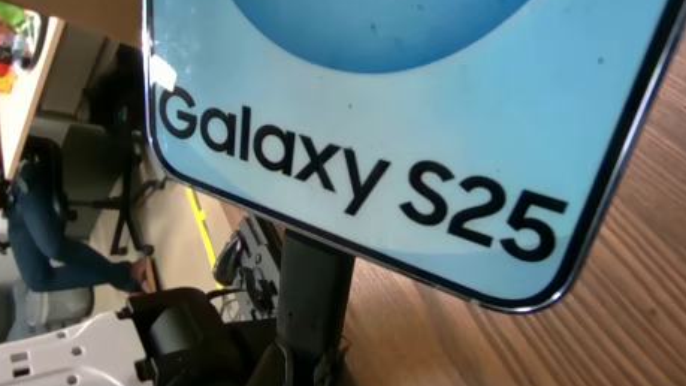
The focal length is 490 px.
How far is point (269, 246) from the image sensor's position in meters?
0.45

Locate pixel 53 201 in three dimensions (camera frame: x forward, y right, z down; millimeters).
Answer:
(2003, -1256, 36)

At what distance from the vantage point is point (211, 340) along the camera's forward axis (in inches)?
12.58

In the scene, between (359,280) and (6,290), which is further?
(6,290)

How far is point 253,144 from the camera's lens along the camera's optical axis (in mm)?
70

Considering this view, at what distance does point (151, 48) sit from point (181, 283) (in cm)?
215.8

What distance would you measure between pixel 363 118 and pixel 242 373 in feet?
1.00

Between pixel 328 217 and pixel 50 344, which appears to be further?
pixel 50 344

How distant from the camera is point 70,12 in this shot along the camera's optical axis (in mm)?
622

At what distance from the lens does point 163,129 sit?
73 mm

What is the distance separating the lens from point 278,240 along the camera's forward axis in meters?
0.47

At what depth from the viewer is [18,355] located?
0.874 feet

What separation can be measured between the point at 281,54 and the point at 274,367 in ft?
0.16

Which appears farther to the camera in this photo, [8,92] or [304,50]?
[8,92]

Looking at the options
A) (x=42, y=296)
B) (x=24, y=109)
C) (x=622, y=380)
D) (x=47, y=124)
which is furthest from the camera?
(x=42, y=296)

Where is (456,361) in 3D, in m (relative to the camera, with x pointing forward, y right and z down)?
(0.335, 0.076, 0.114)

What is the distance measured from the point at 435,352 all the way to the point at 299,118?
31.4 cm

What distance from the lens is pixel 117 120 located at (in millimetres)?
2109

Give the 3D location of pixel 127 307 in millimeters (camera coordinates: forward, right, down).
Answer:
(323, -148, 79)

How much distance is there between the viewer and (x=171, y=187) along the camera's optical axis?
2.22m

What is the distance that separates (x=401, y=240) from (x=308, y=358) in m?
0.03

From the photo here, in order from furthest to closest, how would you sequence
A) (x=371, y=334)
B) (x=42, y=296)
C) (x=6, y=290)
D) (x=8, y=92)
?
(x=6, y=290)
(x=42, y=296)
(x=8, y=92)
(x=371, y=334)
